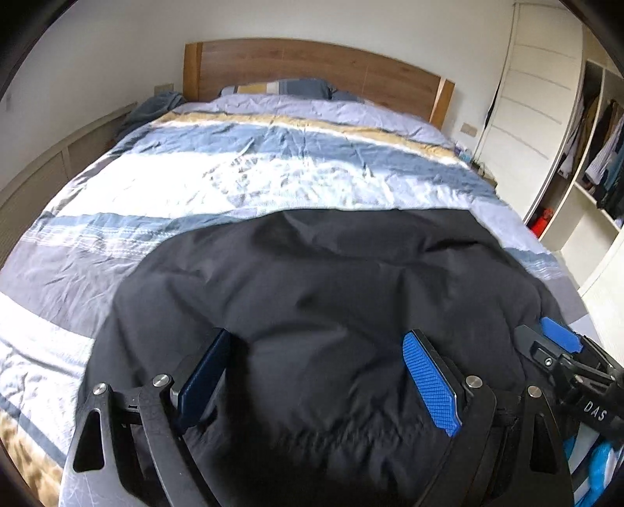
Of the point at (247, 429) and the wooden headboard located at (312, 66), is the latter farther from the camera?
yes
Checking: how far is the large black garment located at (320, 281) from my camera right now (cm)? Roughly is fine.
13 cm
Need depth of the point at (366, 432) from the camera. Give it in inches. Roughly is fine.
3 in
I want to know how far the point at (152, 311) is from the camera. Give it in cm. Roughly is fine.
12 cm
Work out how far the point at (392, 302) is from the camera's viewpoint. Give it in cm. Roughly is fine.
12 cm
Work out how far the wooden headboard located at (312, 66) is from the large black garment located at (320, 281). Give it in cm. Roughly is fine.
158 cm
